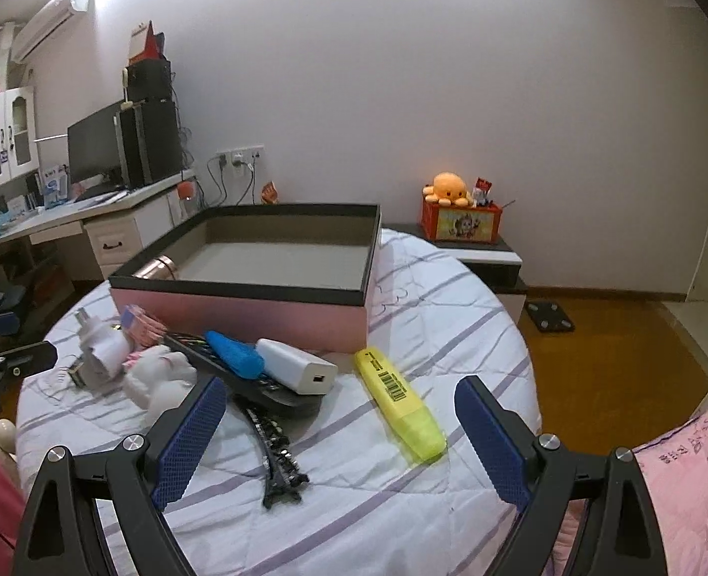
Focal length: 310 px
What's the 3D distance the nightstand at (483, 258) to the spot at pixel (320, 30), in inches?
approximately 46.8 in
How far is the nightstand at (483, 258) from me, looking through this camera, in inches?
approximately 44.2 in
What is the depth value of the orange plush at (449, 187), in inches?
approximately 45.5 in
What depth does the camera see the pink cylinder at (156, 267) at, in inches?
approximately 11.8 in
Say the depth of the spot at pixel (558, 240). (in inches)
approximately 56.8 in
